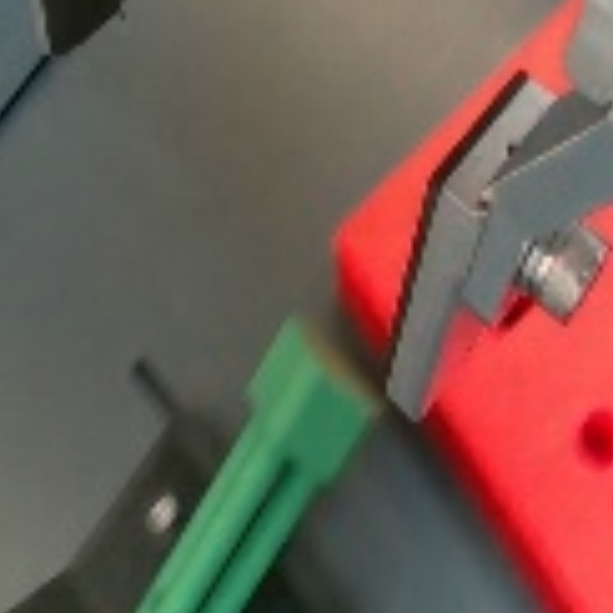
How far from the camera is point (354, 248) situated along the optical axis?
1.093 ft

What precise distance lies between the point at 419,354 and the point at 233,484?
0.160 meters

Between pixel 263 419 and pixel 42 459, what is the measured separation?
155mm

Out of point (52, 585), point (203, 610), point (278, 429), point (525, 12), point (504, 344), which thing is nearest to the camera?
point (278, 429)

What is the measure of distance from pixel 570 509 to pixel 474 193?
214 mm

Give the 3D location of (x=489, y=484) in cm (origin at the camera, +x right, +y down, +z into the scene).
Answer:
(6.9, 5.1, 31.2)

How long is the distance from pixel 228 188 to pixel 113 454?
0.381ft

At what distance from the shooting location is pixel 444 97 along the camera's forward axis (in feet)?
1.321

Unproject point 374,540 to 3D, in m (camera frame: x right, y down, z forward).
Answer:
(0.029, 0.077, 0.352)

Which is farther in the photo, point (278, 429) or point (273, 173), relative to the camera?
point (273, 173)

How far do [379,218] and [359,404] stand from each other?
8.5 cm

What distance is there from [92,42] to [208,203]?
10.4 cm

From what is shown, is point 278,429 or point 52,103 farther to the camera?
point 52,103

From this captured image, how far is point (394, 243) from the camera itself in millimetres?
333

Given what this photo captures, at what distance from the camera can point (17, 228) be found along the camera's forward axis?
40.3 centimetres

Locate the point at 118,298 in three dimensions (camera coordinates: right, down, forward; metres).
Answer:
(-0.096, -0.003, 0.389)

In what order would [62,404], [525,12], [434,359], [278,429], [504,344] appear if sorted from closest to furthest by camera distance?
1. [434,359]
2. [278,429]
3. [504,344]
4. [62,404]
5. [525,12]

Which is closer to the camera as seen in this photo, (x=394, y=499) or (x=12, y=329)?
(x=394, y=499)

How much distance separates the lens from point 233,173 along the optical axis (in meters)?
0.402

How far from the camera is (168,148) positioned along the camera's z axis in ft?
1.338

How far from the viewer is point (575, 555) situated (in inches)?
11.73

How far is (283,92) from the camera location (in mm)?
411

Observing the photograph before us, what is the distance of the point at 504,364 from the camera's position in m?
0.317
